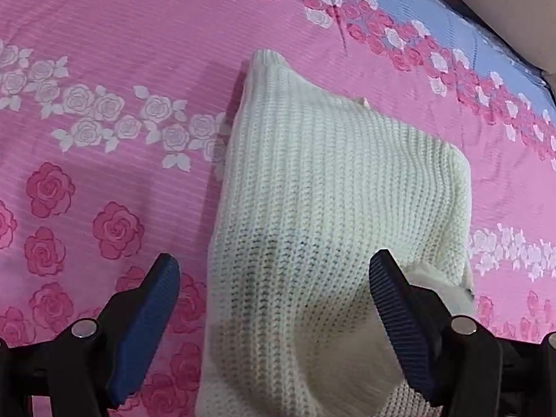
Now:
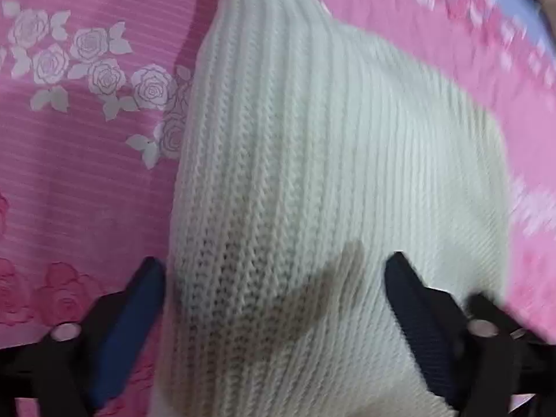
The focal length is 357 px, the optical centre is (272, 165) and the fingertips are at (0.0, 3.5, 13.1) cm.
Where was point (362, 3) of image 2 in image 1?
[388, 98]
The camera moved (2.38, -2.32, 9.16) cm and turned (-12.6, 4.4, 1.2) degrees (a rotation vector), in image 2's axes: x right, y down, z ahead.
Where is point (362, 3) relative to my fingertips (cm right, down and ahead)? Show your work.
In image 1: (388, 98)
Lens distortion: too large to triangulate
Depth by eye ≈ 28.5 cm
Right of the camera ≈ 7.9 cm
Down from the camera ≈ -14.3 cm
Offset = (right, down, depth) − fingertips = (7.9, -14.3, 28.5) − (0.0, 3.5, 13.1) = (7.9, -17.8, 15.4) cm
If I closed now, would that point be between the fingertips? no
